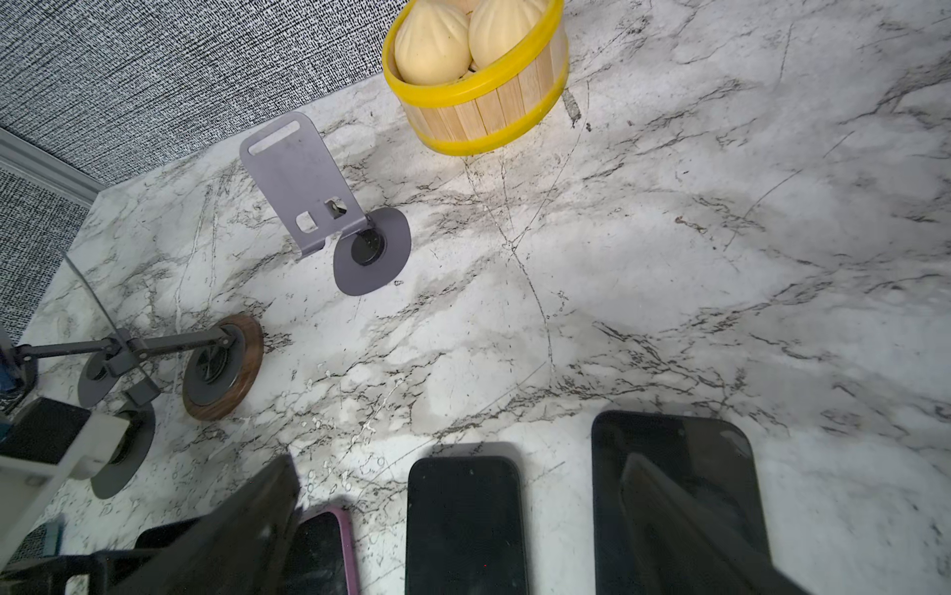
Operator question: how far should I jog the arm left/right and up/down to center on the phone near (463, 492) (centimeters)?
left: 0.1 and down: 10.3
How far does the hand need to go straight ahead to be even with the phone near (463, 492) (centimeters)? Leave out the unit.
6.5
